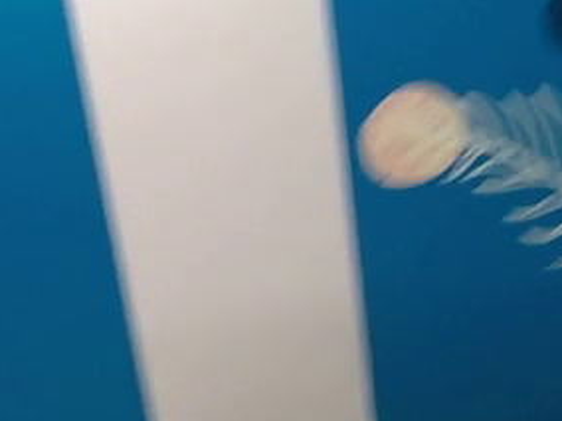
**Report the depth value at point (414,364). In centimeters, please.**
44 cm

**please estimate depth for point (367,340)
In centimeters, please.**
44 cm

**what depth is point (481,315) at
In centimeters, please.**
43 cm

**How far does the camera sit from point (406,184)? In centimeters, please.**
41 cm

